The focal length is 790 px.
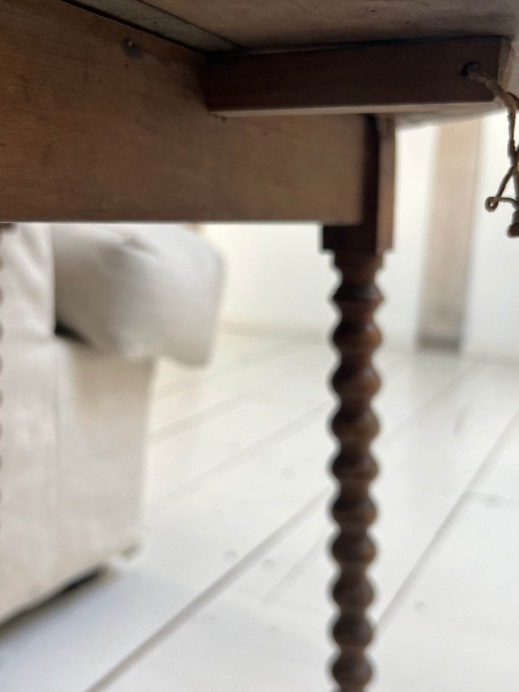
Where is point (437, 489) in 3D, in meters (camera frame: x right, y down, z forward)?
(0.34, 0.27, 1.50)

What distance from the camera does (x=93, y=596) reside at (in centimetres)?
103

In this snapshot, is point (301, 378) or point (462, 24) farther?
point (301, 378)

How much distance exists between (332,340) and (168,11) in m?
0.33

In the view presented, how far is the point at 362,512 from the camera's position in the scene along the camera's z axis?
0.61 m

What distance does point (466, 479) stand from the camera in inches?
61.2

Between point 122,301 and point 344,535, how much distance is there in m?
0.42

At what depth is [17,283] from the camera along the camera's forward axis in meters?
0.86

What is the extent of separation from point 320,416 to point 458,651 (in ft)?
3.58

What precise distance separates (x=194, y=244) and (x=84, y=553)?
0.42 m

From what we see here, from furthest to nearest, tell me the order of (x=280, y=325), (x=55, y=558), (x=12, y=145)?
(x=280, y=325), (x=55, y=558), (x=12, y=145)

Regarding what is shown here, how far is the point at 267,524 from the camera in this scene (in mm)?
1304

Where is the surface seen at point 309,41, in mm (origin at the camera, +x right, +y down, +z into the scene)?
(27, -165, 428)

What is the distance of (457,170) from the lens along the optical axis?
2.75m

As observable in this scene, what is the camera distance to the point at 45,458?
93 centimetres

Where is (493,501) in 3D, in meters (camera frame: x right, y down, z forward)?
(0.43, 0.28, 1.44)

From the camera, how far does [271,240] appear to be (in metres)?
3.12

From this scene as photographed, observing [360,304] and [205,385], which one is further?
[205,385]

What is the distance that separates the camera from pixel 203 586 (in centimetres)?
108

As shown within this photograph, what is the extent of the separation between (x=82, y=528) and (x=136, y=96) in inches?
28.4

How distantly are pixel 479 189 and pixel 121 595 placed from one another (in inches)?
82.4

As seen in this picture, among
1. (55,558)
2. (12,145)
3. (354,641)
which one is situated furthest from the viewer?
(55,558)

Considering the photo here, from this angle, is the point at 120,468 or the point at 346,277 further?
the point at 120,468
